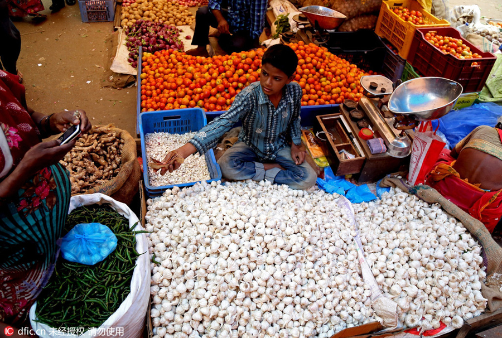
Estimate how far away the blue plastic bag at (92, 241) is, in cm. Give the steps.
Opposite edges: (61, 244), (117, 244)
Real size: about 31.9 cm
Size in the image = 117 - 61 = 56 px
Focal length: about 330 px
Depth = focal length * real size / size in the image = 330 * 31.9 / 56 = 188.0 cm
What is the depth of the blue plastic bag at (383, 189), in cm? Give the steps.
Opposite edges: (379, 180), (379, 198)
Real size: about 17.9 cm
Size in the image = 198 - 180 = 18 px
Depth = focal length * real size / size in the image = 330 * 17.9 / 18 = 328.2 cm
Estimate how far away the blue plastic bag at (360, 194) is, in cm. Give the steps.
Opposite edges: (345, 195), (376, 198)
Real size: about 30.2 cm
Size in the image = sqrt((376 - 345)^2 + (198 - 195)^2) = 31 px
Depth = focal length * real size / size in the image = 330 * 30.2 / 31 = 321.5 cm
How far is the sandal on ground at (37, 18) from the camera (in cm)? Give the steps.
Opposite edges: (28, 15), (46, 15)
Real size: about 34.7 cm
Size in the image = 46 - 28 = 18 px
Depth = focal length * real size / size in the image = 330 * 34.7 / 18 = 636.2 cm
